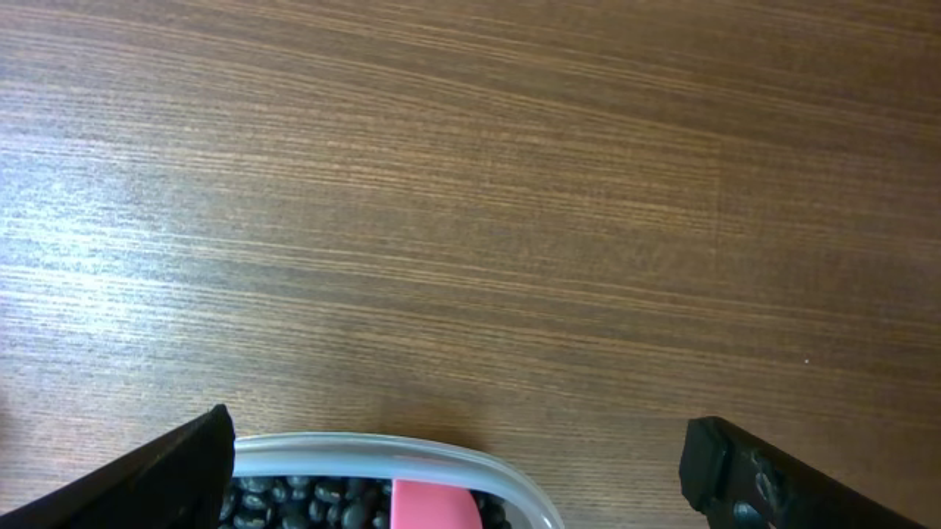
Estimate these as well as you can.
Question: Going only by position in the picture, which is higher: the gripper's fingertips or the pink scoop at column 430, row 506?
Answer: the gripper's fingertips

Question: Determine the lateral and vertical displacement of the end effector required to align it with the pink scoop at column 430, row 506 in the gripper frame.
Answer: 13 millimeters left and 81 millimeters down

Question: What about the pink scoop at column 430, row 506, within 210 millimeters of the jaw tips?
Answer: yes

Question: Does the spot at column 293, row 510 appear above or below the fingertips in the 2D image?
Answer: below

